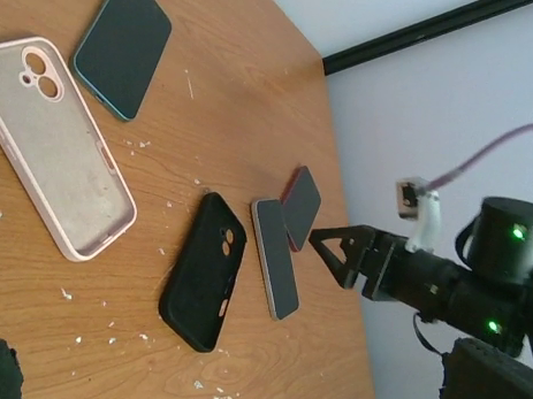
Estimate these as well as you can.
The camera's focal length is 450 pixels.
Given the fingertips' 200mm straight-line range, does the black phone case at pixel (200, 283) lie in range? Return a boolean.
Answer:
False
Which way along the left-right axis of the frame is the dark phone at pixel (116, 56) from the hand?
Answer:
left
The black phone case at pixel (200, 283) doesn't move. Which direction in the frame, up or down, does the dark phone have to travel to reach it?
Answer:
down
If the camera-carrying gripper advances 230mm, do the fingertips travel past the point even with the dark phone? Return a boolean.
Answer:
False
